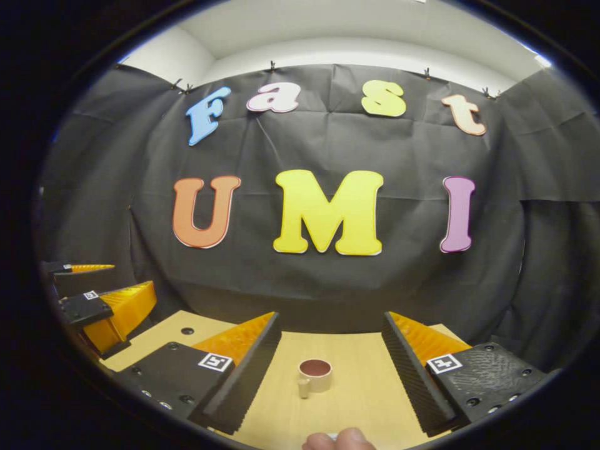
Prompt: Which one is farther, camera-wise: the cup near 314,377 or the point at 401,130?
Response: The point at 401,130.

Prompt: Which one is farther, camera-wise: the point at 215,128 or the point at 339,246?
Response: The point at 215,128.

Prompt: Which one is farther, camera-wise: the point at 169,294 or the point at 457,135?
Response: The point at 169,294.

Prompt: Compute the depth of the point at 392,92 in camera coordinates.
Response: 63.5 centimetres.

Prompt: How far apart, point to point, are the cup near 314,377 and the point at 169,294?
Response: 72.5 centimetres.

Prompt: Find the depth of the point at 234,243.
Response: 65.5 centimetres.

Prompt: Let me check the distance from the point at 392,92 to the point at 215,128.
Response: 79.6 centimetres.

